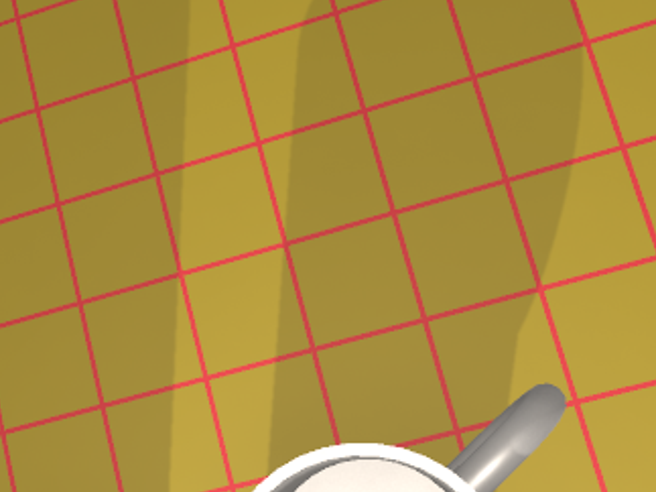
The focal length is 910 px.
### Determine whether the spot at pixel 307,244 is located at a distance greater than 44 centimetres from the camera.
No.

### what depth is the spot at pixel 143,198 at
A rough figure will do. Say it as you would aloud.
Thirty-two centimetres.

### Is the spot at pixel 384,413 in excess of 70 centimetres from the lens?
No.

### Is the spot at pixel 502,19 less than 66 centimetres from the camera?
Yes.

